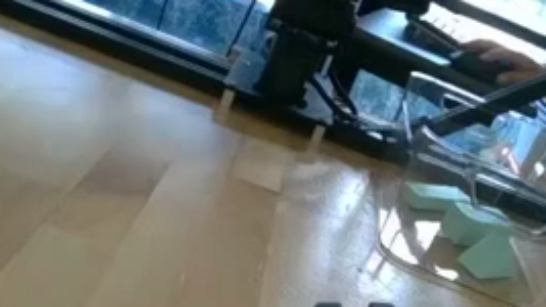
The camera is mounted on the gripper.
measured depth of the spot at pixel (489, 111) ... 76.8cm
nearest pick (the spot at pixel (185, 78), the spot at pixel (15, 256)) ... the spot at pixel (15, 256)
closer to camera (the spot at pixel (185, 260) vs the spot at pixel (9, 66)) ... the spot at pixel (185, 260)
